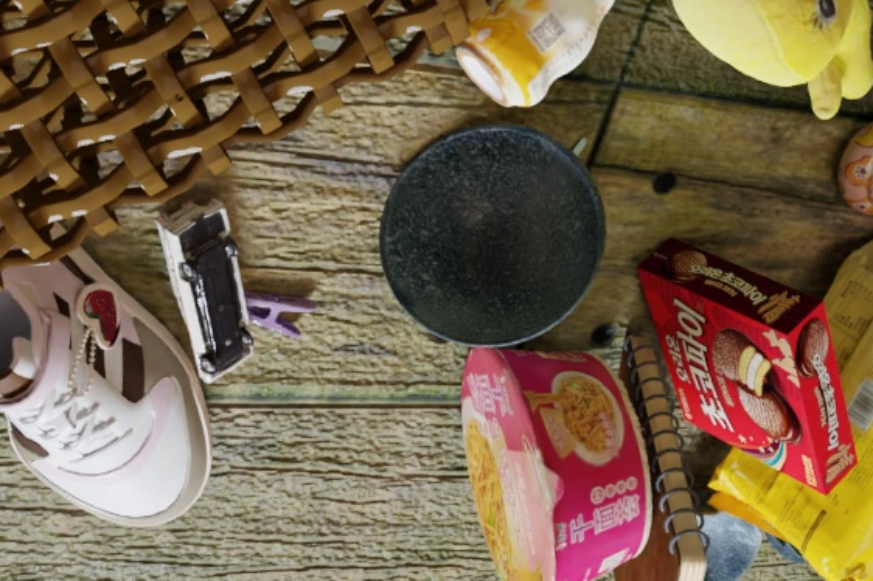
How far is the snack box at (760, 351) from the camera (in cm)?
97.5
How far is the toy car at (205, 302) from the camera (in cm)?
83.1
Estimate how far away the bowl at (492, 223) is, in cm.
86.7
